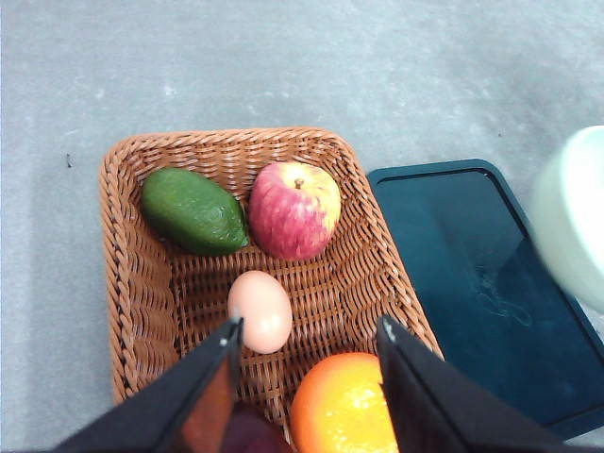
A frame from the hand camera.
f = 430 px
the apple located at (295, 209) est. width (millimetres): 69
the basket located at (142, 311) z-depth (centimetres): 27.4
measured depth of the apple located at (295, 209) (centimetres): 30.0
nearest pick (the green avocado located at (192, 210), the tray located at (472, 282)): green avocado
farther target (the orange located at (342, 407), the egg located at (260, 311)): egg
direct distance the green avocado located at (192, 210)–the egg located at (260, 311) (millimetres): 86
